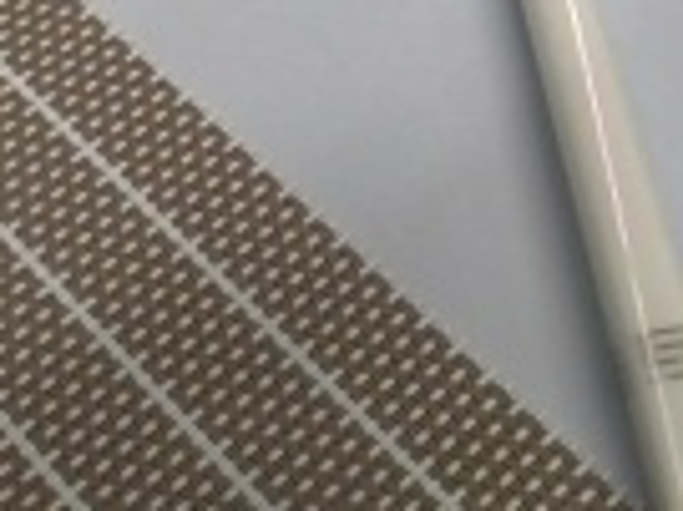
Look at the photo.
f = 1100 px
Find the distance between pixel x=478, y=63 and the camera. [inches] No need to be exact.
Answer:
It's roughly 5 inches from the lens.
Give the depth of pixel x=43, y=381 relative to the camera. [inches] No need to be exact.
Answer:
I'd estimate 4 inches.
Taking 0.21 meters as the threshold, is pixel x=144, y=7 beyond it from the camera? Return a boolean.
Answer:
false
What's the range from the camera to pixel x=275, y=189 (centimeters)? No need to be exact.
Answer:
Close to 12 centimeters.
